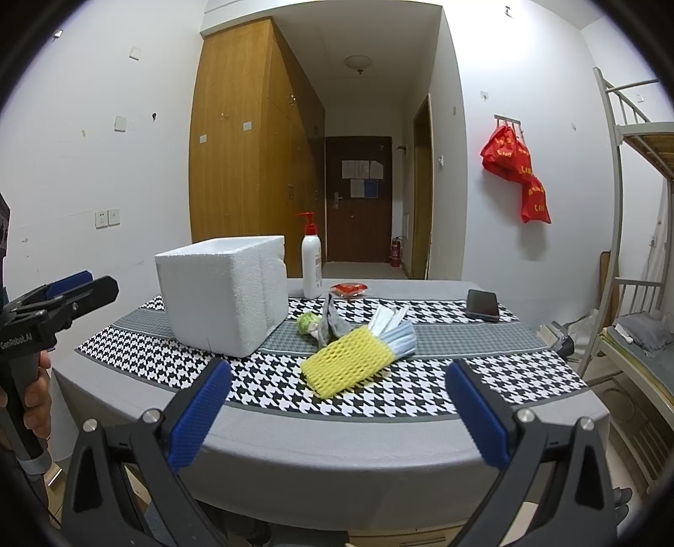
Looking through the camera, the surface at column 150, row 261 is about 1.26 m away.
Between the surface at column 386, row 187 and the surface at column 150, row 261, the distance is 3.44 m.
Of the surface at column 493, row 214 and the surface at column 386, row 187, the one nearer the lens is the surface at column 493, row 214.
